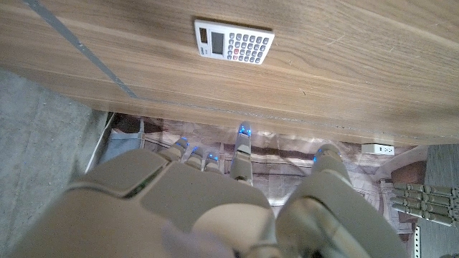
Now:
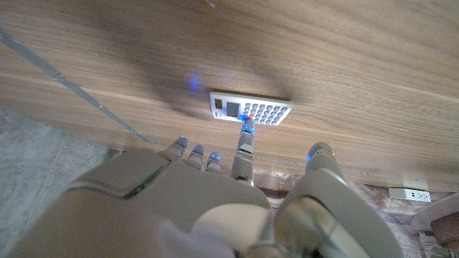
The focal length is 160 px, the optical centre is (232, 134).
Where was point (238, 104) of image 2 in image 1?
[222, 35]
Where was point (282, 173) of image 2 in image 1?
[268, 133]
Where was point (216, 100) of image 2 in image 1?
[201, 30]
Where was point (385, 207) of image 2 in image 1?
[356, 160]
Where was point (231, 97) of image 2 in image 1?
[215, 25]
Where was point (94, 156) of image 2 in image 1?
[78, 116]
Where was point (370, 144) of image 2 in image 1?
[344, 88]
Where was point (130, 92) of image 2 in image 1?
[113, 23]
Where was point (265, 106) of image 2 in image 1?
[248, 37]
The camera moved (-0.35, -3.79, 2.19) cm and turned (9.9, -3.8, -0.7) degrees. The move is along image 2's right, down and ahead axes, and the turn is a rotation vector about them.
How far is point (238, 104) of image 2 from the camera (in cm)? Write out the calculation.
Same point in image 1: (222, 35)
Lens distortion: small, but non-square pixels can throw off triangulation
Depth by eye ~ 16.5 cm
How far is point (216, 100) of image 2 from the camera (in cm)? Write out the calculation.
Same point in image 1: (201, 30)
Lens distortion: small, but non-square pixels can throw off triangulation
Depth by eye ~ 16.3 cm
